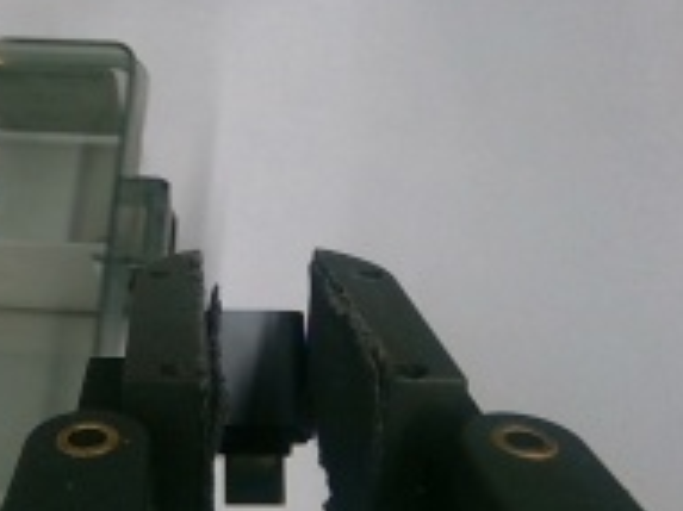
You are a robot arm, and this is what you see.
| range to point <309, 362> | 3.7 inches |
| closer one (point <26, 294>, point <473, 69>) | Point <26, 294> |
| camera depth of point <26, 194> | 7.6 inches |
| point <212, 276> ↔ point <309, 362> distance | 4.1 inches |
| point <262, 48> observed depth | 8.7 inches |
